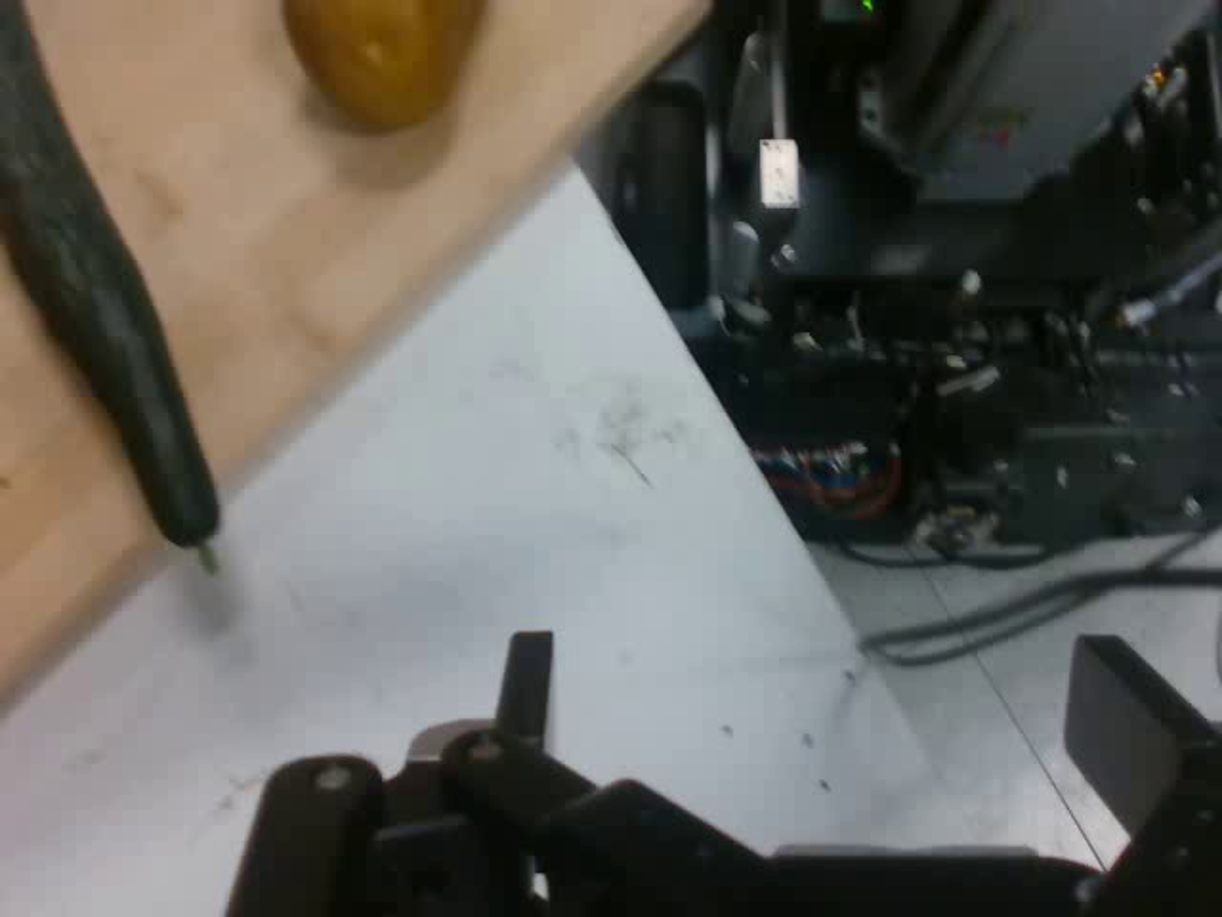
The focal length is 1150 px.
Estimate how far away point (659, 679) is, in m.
0.38
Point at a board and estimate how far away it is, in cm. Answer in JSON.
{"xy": [287, 228], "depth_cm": 39.2}
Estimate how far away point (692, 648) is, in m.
0.38
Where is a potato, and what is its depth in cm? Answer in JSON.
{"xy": [382, 48], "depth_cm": 35.8}
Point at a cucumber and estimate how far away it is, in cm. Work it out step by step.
Location: (96, 327)
Edge pixels: (33, 302), (133, 258)
Size in the image = √((133 - 33)² + (302 - 258)²) = 109 px
Actual size ≈ 3.5 cm
Distance from the camera = focal length · actual size / size in the image = 1150 · 3.5 / 109 = 36.9 cm
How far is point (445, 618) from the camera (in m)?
0.38
